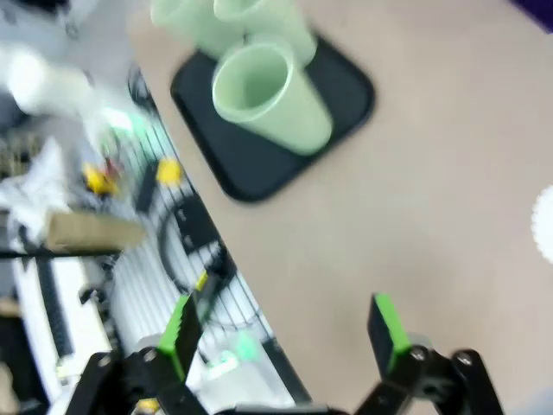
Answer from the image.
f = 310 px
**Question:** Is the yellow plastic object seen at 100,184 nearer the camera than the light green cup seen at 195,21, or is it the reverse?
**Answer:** light green cup

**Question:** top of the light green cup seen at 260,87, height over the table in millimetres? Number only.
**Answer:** 161

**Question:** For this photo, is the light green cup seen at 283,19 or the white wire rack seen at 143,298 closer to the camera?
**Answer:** light green cup

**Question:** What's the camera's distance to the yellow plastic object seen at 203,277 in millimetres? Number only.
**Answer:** 596

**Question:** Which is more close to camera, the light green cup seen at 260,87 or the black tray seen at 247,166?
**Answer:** light green cup

